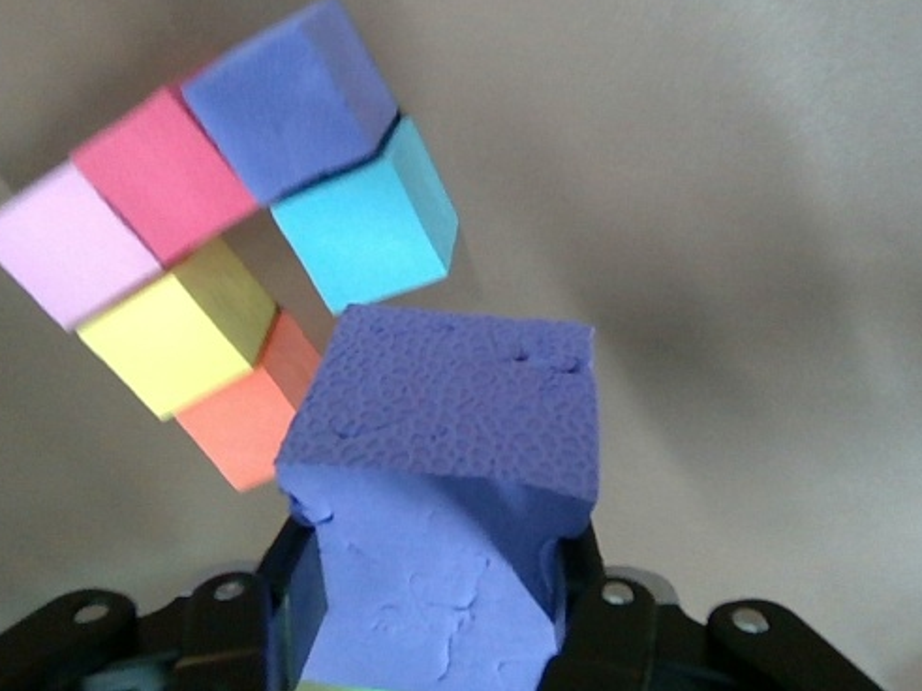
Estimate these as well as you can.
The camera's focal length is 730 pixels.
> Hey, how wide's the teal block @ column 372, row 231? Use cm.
That'd be about 7.7 cm.
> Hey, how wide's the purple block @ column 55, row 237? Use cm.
That'd be about 6.1 cm.
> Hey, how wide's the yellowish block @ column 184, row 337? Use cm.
That'd be about 8.3 cm.
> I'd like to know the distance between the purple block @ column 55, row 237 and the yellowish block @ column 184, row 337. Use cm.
Somewhere around 7.2 cm.
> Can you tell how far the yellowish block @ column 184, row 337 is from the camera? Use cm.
Approximately 34.9 cm.
